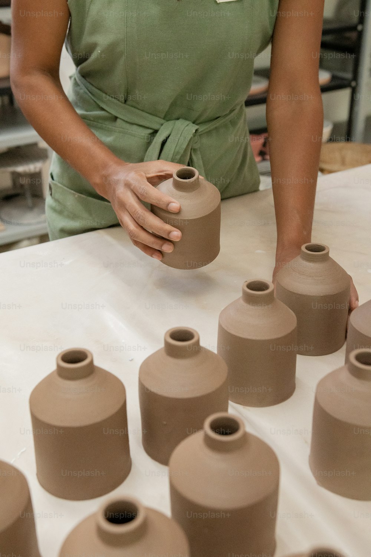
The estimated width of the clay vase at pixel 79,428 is 99 mm.
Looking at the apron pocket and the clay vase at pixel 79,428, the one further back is the apron pocket.
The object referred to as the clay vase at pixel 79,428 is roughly 161 mm long.
